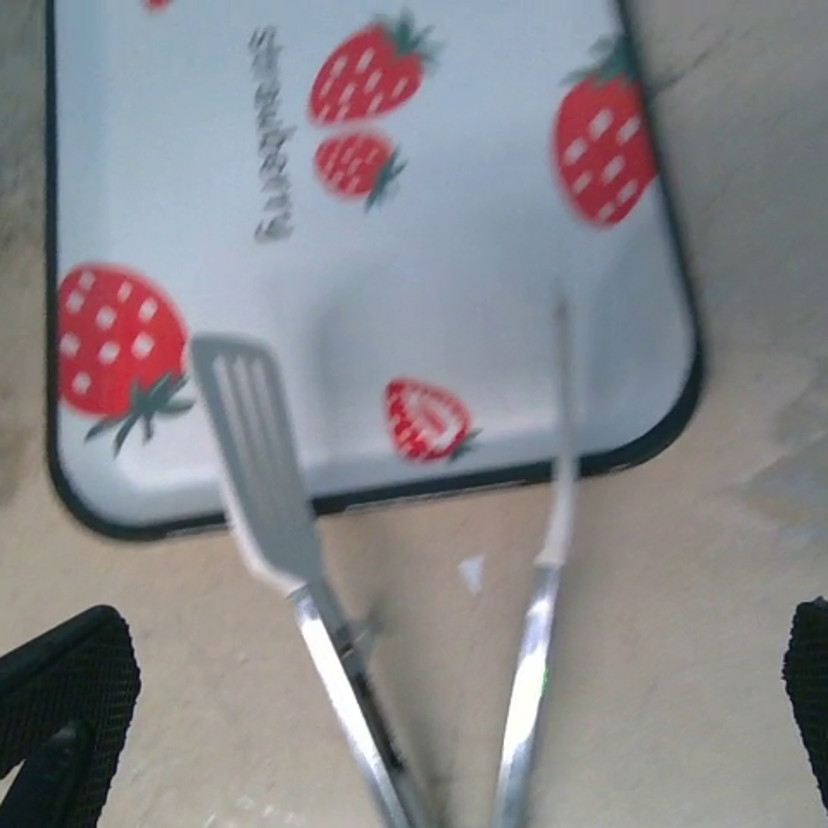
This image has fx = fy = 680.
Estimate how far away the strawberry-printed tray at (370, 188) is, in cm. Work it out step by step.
Actual size ≈ 27.3 cm
Edges: (50, 269), (682, 269)
Apparent size = 682 - 50 = 632 px
Distance from the camera = focal length * actual size / apparent size = 680 * 27.3 / 632 = 29.4 cm
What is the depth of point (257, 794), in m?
0.254
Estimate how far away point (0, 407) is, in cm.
30.6
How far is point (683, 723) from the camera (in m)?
0.235
